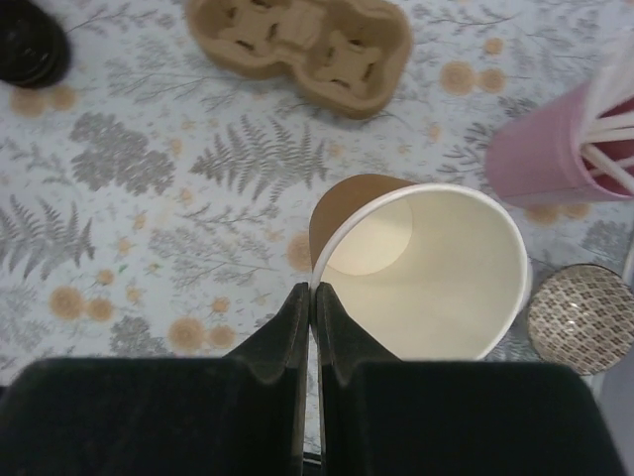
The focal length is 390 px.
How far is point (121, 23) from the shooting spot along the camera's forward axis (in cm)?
44.0

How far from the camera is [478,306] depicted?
17.7 cm

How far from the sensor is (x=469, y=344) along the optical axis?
0.170 meters

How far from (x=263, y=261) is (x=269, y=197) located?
2.91 inches

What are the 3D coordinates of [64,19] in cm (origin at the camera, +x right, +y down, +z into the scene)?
(-28.9, -25.5, 44.0)

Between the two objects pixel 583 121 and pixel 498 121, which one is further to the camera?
pixel 498 121

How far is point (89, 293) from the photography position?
45.5 centimetres

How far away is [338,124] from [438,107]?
11.7 cm

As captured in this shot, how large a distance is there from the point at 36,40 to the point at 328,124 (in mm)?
329

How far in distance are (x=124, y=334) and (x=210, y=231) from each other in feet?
0.527

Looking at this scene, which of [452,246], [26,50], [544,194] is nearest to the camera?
[452,246]

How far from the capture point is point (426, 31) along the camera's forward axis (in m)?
0.442

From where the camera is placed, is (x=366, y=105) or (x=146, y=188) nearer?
(x=366, y=105)

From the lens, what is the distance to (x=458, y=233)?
19.0 centimetres

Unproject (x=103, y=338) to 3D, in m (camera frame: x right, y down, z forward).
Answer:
(-0.254, 0.114, 0.458)

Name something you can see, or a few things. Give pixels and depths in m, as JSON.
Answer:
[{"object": "takeout coffee cup", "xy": [426, 268], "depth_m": 0.214}, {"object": "small patterned dish", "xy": [580, 317], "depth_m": 0.442}]

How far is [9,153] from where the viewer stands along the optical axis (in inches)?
17.60

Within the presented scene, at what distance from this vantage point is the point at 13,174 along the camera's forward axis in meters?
0.448
